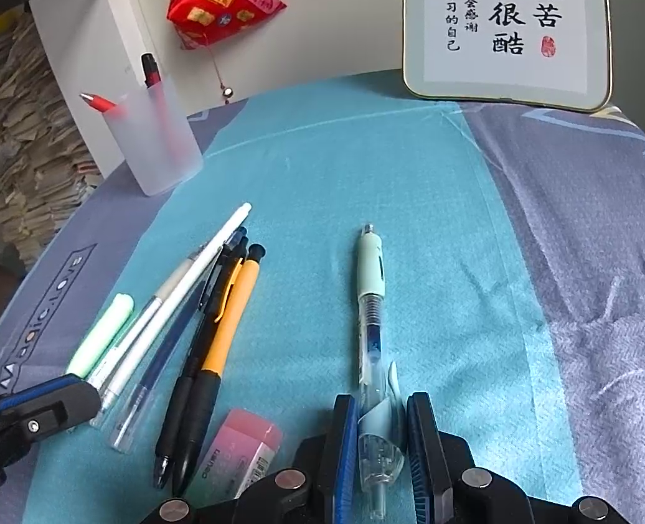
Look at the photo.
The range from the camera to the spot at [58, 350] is 20.5 centimetres.
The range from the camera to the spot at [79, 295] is 24.6 centimetres.
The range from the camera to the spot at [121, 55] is 60.5 centimetres.
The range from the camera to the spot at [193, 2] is 45.8 centimetres.
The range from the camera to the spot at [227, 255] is 20.4 centimetres.
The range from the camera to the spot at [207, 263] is 21.1 centimetres.
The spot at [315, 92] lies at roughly 42.7 centimetres from the camera.
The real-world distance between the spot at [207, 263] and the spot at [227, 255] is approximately 1.6 centimetres.
